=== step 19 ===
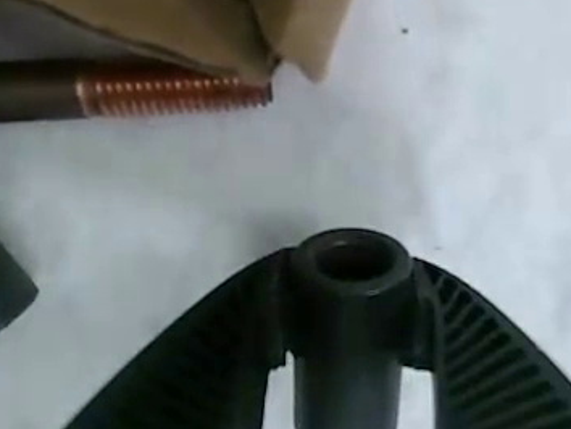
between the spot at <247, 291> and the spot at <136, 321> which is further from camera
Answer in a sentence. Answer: I think the spot at <136, 321>.
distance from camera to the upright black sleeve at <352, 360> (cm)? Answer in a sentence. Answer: It's about 11.9cm away.
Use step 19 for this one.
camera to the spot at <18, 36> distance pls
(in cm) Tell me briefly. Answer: Roughly 13.1cm from the viewpoint.
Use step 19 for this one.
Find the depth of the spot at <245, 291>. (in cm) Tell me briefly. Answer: Maybe 12.1cm.
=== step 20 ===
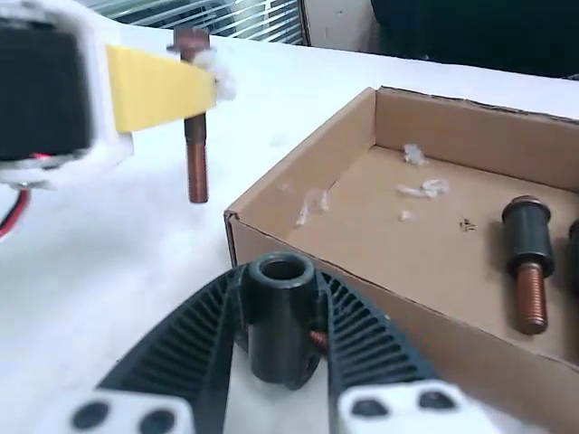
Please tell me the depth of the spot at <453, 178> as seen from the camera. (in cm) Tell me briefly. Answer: Depth: 27.8cm.
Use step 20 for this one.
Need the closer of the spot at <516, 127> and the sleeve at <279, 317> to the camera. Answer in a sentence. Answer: The sleeve at <279, 317> is in front.
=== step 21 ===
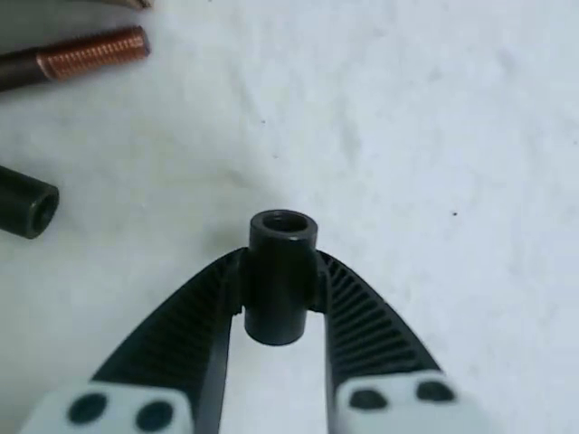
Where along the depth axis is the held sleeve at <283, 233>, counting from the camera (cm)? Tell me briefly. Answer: Roughly 11.7cm from the viewpoint.
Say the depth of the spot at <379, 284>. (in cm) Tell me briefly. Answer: Maybe 15.3cm.
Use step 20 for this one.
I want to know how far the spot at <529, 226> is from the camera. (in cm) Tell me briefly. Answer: Roughly 20.5cm.
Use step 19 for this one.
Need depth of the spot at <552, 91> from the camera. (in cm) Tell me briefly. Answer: 12.8cm or so.
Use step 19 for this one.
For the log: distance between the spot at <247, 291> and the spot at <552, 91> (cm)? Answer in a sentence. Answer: They're about 6.6cm apart.
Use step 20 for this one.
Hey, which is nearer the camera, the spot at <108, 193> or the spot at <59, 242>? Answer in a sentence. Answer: I'd say the spot at <59, 242>.
